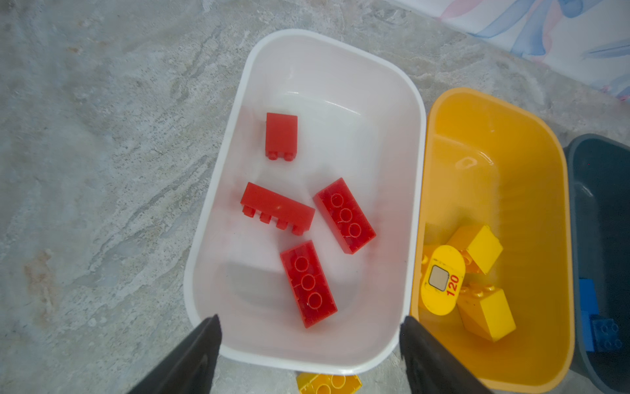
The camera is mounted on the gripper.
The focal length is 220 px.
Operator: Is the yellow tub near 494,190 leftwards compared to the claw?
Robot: No
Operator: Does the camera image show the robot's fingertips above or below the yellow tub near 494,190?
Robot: Below
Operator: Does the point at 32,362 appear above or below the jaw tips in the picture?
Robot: Below
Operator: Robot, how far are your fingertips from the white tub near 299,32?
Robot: 21.0 cm
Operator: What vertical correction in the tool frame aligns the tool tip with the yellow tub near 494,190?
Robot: Down by 2.7 cm
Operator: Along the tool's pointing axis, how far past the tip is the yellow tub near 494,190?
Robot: 19.2 cm
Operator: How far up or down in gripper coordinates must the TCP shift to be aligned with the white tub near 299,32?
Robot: Up by 12.4 cm
